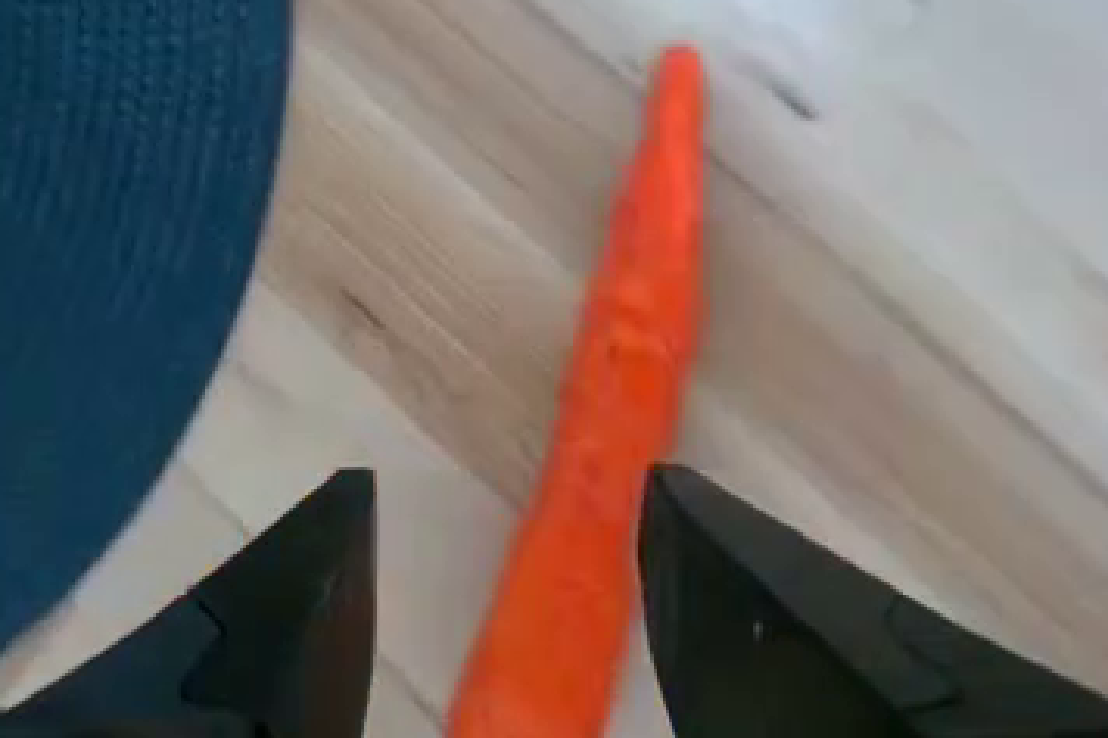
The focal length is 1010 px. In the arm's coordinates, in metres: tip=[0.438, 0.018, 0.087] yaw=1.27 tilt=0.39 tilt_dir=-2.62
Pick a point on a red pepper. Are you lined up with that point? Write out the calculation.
Red pepper: pixel (620, 440)
Spot straight below the gripper: (595, 404)
Error right in the image ~ 0.005 m
Error up in the image ~ -0.006 m
Image right, in the arm's axes = (cos(yaw), sin(yaw)) = (cos(1.27), sin(1.27)) = (0.296, 0.955)
Image up, in the arm's axes = (-sin(yaw), cos(yaw)) = (-0.955, 0.296)
Move = error right * image right + error up * image up = 0.005 * (0.296, 0.955) + (-0.006) * (-0.955, 0.296) = (0.007, 0.003) m
New position = tip + move = (0.438, 0.018) + (0.007, 0.003) = (0.445, 0.021) m
Distance to move = sqrt(0.007**2 + 0.003**2) = 0.008 m
Lined up (within 0.02 m)? 0.008 < 0.02, so yes
